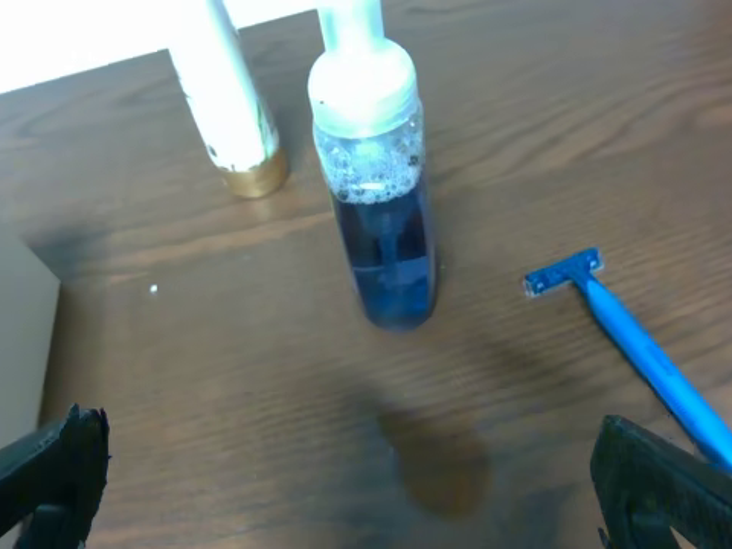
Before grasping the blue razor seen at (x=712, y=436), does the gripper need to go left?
No
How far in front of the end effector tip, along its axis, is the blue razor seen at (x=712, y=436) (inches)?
Roughly 2.9 inches ahead of the tips.
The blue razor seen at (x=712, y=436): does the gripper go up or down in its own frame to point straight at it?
It's down in the gripper's frame.
